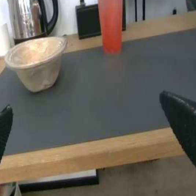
The range from the camera to the beige bowl seen at (37, 64) is 33.1cm.
From the viewpoint of this photo, the spot at pixel (165, 166) is 140.6cm away.
The distance from the camera to the spot at pixel (128, 75) comes out to 42.1cm.
The spot at pixel (172, 104) appears at a camera distance of 11.7cm.
The spot at pixel (135, 8) lies at roughly 273.3cm from the camera.
The spot at pixel (17, 30) lies at a distance from the beige bowl seen at (37, 64) of about 44.0cm.
The direct distance between the spot at pixel (135, 8) and the spot at pixel (172, 104) works out to 284.8cm.
Of the spot at pixel (107, 139) and the spot at pixel (17, 30), the camera is farther from the spot at pixel (17, 30).
